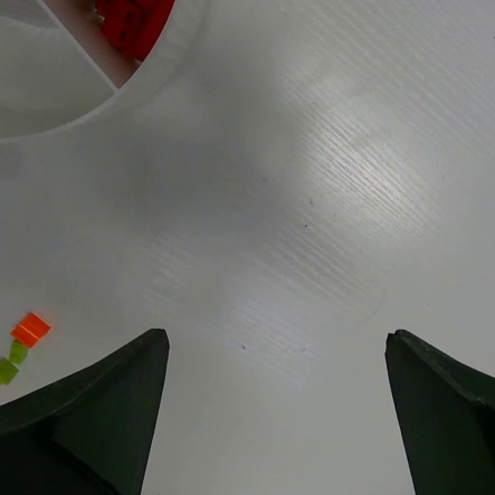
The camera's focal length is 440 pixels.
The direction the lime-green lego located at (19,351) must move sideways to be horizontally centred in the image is right.
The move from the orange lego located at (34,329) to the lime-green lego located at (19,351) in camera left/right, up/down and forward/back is 0.010 m left, 0.015 m down and 0.001 m forward.
